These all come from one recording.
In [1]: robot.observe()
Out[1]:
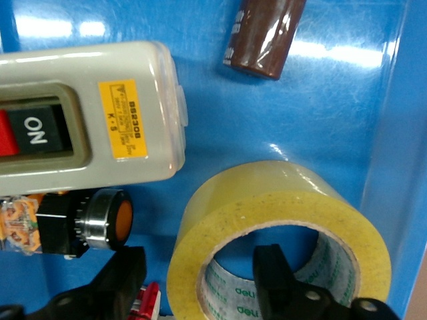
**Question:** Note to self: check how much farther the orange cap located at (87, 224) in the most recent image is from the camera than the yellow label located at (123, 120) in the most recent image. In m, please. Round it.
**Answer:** roughly 0.04m

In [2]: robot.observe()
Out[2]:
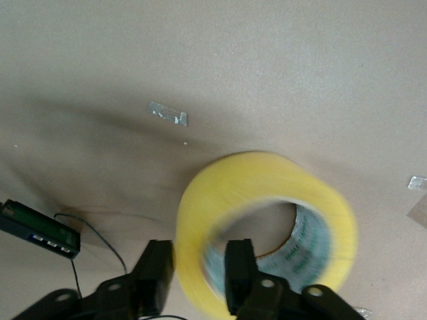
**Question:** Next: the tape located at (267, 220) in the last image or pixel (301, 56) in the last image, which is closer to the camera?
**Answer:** pixel (301, 56) in the last image

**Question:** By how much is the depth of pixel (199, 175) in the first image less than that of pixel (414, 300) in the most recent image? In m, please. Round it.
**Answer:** 0.08m

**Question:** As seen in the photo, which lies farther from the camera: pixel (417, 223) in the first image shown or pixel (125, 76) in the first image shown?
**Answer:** pixel (417, 223) in the first image shown

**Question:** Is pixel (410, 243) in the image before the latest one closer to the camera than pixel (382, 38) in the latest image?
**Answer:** yes

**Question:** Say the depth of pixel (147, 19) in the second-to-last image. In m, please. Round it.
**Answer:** roughly 0.14m

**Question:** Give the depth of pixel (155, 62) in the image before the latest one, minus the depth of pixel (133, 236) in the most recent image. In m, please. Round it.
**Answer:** -0.11m

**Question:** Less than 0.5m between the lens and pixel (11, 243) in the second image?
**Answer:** yes

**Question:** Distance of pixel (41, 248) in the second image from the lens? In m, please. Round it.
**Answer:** roughly 0.20m

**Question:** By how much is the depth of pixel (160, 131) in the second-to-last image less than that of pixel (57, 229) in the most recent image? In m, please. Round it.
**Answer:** 0.08m

